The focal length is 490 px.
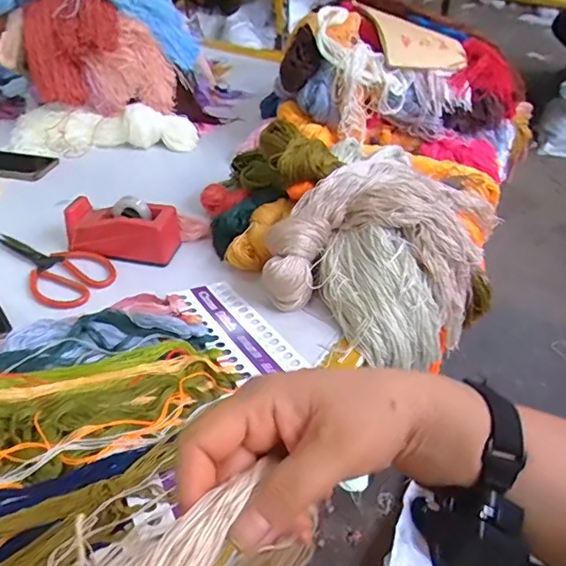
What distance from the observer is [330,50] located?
795 millimetres

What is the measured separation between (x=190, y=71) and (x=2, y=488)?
93.9cm

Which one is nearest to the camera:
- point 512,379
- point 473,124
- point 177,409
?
point 177,409

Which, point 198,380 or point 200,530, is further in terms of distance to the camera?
point 198,380

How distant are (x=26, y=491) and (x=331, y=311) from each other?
36.2cm

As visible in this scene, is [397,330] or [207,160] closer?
[397,330]

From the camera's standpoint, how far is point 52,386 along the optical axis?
471 mm

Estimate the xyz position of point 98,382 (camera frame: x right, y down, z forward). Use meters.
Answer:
(-0.182, 0.098, 0.481)

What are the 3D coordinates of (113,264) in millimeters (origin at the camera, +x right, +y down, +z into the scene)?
(-236, -25, 680)

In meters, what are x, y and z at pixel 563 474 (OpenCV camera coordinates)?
(0.182, 0.124, 0.316)

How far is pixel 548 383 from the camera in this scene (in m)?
1.574

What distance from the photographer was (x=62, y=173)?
850 millimetres

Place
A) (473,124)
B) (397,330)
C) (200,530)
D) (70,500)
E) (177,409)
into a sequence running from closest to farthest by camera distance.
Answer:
(200,530) < (70,500) < (177,409) < (397,330) < (473,124)

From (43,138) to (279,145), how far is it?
1.837 ft

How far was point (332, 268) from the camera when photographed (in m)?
0.608

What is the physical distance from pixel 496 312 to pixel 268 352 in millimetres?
1203

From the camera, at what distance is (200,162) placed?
97.7 cm

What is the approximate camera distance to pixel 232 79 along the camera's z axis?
1.438 metres

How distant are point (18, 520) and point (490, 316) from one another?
1447 millimetres

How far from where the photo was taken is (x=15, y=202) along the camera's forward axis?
782 mm

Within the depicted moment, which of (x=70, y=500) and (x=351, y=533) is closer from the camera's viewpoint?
(x=70, y=500)

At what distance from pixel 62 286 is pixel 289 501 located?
0.525 m

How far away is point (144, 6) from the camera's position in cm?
101.6
